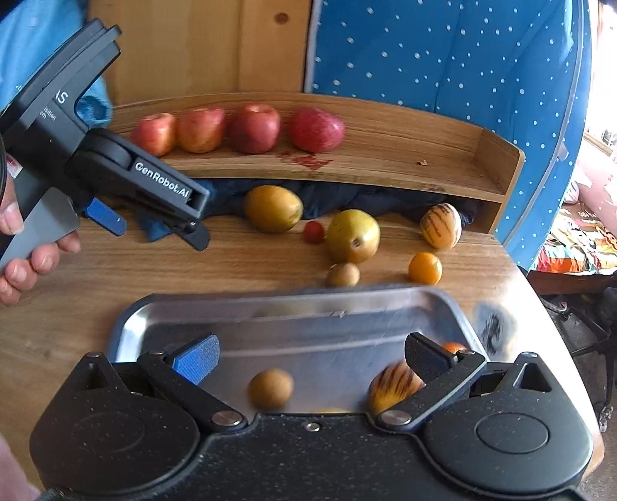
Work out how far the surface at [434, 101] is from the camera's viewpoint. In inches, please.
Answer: 14.6 inches
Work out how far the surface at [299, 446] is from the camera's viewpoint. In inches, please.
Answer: 1.9 inches
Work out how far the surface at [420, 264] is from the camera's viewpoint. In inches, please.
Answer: 11.0 inches
